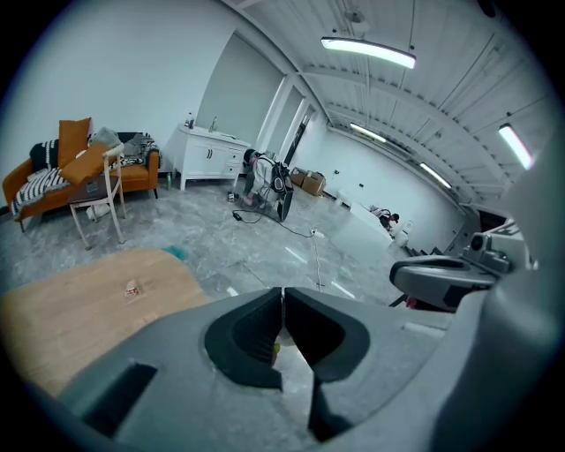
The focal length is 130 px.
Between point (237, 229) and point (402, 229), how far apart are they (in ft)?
18.526

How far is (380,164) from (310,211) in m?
3.810

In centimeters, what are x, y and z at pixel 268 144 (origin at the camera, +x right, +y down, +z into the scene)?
(-33.3, -197.4, 315.6)

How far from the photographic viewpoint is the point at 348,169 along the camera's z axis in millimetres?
4781

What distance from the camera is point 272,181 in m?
1.664

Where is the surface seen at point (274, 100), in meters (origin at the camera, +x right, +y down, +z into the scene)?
(-0.172, -2.710, 2.384)

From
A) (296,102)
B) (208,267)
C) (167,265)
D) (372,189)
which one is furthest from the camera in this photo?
(372,189)

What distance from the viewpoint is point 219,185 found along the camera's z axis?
2108 mm

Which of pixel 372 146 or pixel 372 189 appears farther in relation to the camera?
pixel 372 189

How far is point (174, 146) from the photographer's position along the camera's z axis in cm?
145.9

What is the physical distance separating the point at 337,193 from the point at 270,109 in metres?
3.801

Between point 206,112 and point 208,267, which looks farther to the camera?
point 206,112

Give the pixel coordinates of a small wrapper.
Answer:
(132,289)

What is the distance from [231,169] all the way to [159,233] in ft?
4.972

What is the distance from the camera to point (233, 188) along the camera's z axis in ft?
7.350

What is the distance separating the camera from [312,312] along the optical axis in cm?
7.2

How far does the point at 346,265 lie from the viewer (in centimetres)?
164.5

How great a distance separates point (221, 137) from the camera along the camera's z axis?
1548 mm
